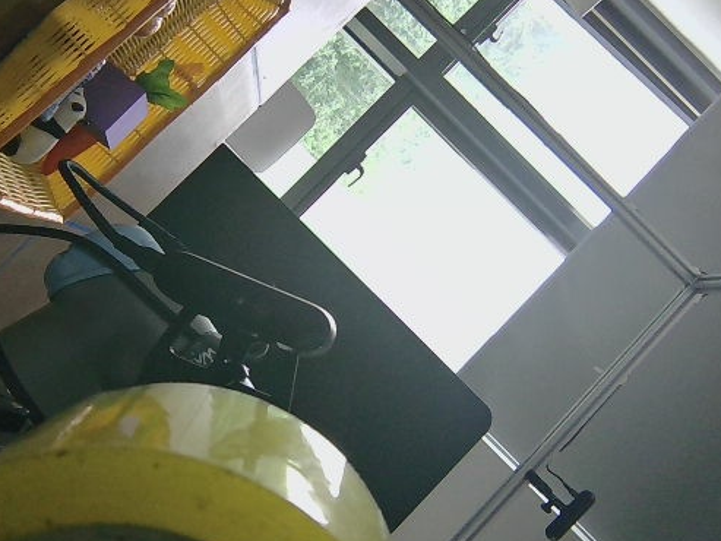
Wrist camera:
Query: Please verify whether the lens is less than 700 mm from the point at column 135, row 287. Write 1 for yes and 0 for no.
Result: 1
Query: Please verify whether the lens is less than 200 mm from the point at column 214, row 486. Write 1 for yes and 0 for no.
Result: 1
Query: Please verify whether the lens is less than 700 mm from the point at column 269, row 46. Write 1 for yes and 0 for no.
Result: 0
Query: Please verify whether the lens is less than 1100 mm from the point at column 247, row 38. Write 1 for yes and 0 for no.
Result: 1
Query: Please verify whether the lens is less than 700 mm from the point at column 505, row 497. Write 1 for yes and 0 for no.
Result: 0
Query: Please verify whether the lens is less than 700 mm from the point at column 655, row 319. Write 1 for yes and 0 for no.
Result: 0
